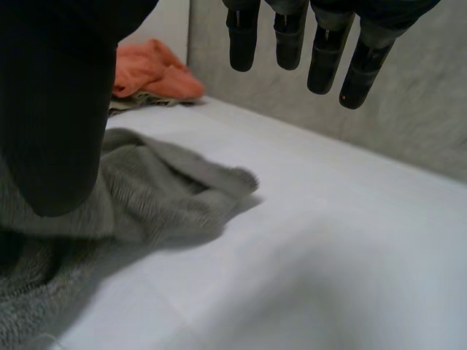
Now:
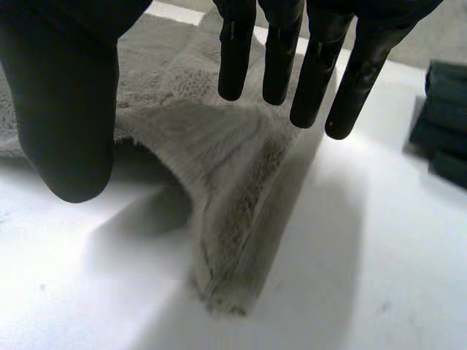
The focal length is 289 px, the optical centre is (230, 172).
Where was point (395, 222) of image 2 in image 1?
out of view
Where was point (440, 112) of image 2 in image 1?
out of view
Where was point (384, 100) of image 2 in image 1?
out of view
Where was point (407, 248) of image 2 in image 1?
out of view
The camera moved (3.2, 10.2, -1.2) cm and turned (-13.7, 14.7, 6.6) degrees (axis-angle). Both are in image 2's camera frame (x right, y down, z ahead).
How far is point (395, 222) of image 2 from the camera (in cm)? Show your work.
In image 1: out of view, so can't triangulate
Estimated depth ~ 17.1 cm
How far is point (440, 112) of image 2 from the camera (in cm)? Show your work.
In image 1: out of view, so can't triangulate
Estimated depth ~ 19.8 cm
